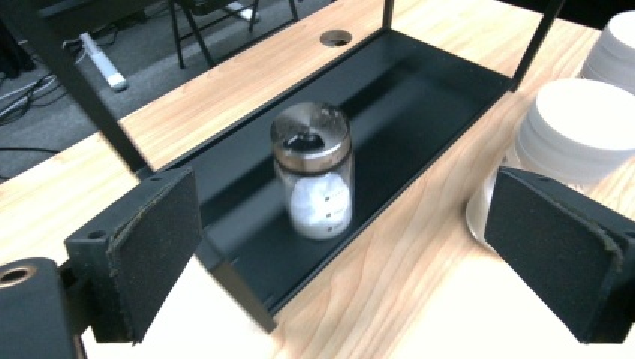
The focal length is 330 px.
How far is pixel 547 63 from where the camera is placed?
43.4 cm

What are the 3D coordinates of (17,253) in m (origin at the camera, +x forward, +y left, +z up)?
(0.299, 0.279, -0.068)

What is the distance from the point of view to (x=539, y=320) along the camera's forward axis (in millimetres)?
234

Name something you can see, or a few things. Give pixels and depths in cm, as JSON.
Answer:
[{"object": "metal-lidded jar", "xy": [313, 171], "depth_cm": 21.4}]

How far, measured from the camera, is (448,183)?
31.8 centimetres

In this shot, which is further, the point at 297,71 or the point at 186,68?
the point at 186,68

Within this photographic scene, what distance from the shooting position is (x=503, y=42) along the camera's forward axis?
1.533 feet

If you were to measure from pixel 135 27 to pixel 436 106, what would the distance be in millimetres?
2221

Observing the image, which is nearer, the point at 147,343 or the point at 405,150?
the point at 147,343

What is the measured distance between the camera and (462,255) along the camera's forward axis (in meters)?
0.269

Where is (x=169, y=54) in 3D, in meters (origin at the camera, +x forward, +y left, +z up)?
(1.761, 0.805, 0.684)

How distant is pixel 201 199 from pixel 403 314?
208 millimetres

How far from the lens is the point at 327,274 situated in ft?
0.862

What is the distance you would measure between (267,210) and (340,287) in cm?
9.9

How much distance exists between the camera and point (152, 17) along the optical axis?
6.813 feet

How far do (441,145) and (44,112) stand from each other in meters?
1.801

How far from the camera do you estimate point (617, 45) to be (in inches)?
11.20

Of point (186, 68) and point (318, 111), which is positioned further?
point (186, 68)
